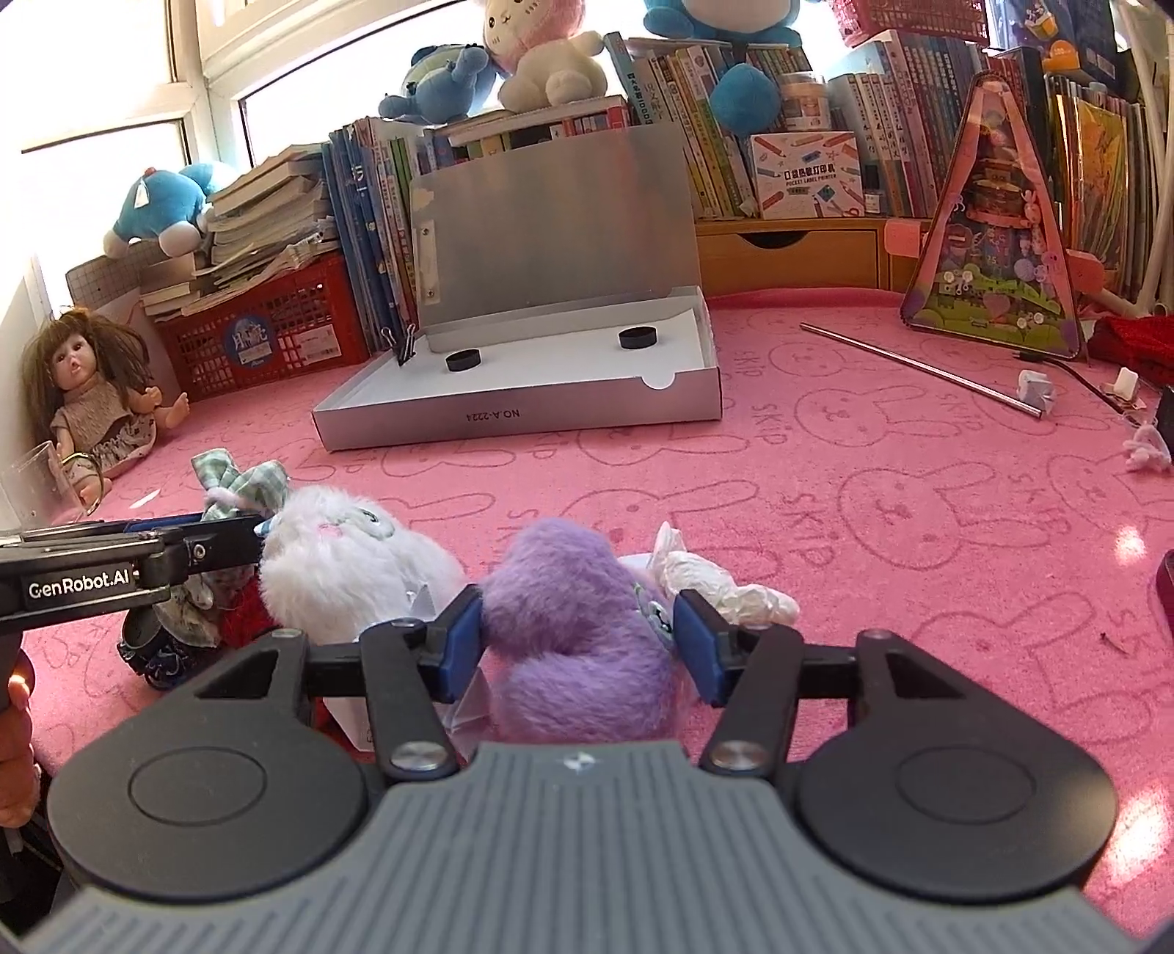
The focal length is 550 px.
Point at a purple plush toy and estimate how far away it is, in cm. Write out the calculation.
Position in the image: (573, 632)
Edges: (487, 638), (653, 624)
Size in the image = √((653 - 487)² + (638 - 624)²) = 167 px
Physical size ≈ 3.8 cm
Depth = focal length × physical size / size in the image = 550 × 3.8 / 167 = 12.5 cm
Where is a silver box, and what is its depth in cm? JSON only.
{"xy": [513, 422], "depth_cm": 35.3}
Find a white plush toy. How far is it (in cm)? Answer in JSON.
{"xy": [343, 558], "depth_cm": 16.0}
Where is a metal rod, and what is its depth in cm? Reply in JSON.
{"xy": [919, 366], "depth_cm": 35.1}
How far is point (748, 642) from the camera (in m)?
0.094
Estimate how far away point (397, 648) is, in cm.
8.7
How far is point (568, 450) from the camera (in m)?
0.329
